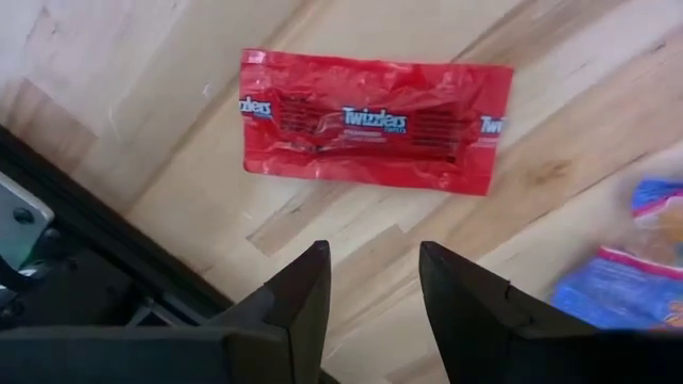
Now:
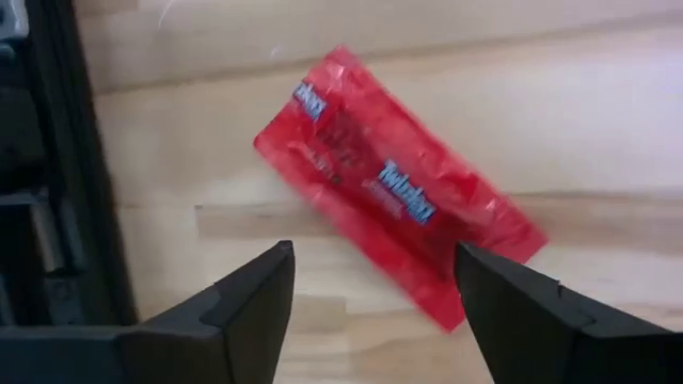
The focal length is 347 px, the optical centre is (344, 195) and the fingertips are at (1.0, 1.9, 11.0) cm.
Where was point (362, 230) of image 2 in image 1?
[367, 170]
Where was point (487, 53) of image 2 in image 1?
out of view
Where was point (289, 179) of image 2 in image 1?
[288, 174]
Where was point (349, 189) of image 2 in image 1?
[333, 149]
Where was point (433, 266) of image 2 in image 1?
[438, 155]
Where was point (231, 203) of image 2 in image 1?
[266, 218]
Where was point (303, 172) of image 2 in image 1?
[293, 161]
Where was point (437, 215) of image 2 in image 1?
[410, 117]
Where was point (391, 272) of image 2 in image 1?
[411, 184]
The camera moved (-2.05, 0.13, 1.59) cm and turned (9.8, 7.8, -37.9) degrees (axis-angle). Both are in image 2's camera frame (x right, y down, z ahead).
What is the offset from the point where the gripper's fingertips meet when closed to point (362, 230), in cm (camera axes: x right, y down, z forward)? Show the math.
Match in image 1: (367, 170)
Lens distortion: small
Without the rotation = (367, 170) rotated by (-9.8, -7.8, 37.9) degrees = (314, 230)
Disparity in x = 314 − 362 = -48 px
Pixels from centre = 314 − 344 = -30 px
Depth = (focal length × move right − pixels from centre × move ahead) ÷ disparity = (347 × (-2.05) − (-30) × 1.59) ÷ (-48) = (-711.35 − (-47.7)) ÷ (-48) = -663.65 ÷ (-48) = 13.8 cm
Right of the camera = (x − centre x) × depth ÷ focal length = (362 − 344) × 13.8 ÷ 347 = 0.7 cm
Down from the camera = (y − centre y) × depth ÷ focal length = (230 − 195) × 13.8 ÷ 347 = 1.4 cm
Offset = (right, down, depth) − fingertips = (0.7, 1.4, 13.8) − (1.0, 1.9, 11.0) = (-0.3, -0.5, 2.8) cm
Is that point where the fingertips would close? no
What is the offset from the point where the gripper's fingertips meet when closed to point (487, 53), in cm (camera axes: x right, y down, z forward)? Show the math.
Match in image 1: out of view, so can't triangulate
Estimated depth ≈ 12.3 cm
Right of the camera = (x − centre x) × depth ÷ focal length = (487 − 344) × 12.3 ÷ 347 = 5.1 cm
Down from the camera = (y − centre y) × depth ÷ focal length = (53 − 195) × 12.3 ÷ 347 = -5.0 cm
Offset = (right, down, depth) − fingertips = (5.1, -5.0, 12.3) − (1.0, 1.9, 11.0) = (4.1, -6.9, 1.3) cm
Is that point where the fingertips would close? no
